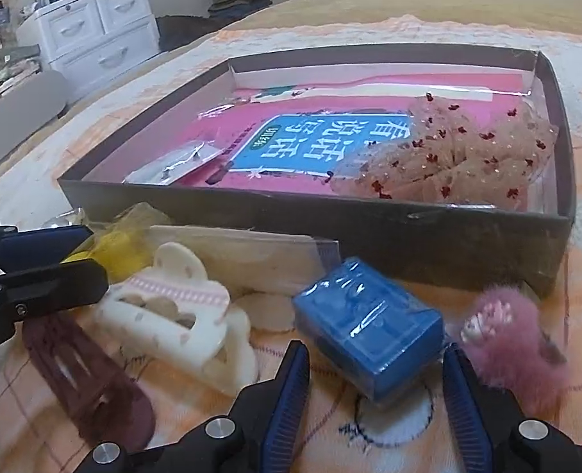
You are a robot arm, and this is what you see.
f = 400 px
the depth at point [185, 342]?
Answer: 12.1 cm
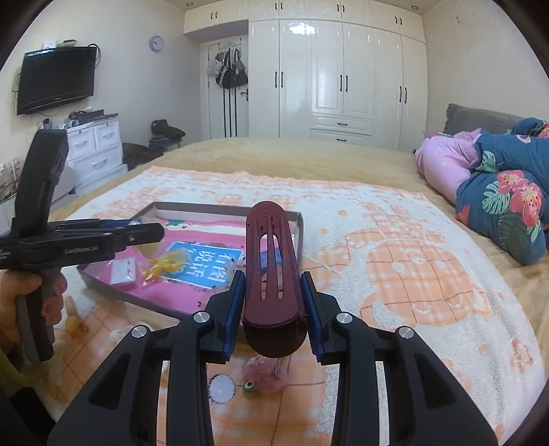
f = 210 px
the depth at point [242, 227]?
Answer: 37.4 cm
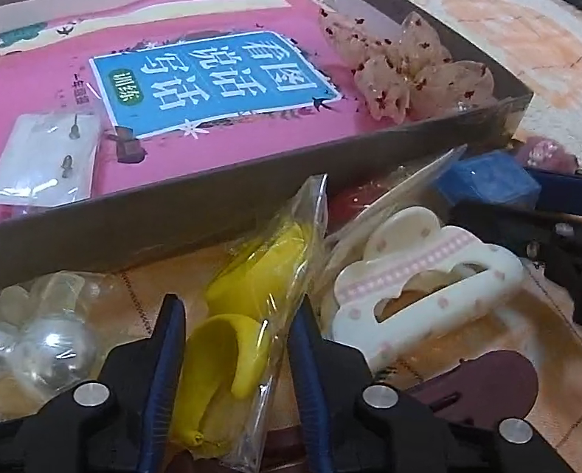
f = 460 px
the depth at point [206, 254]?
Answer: 15.9 cm
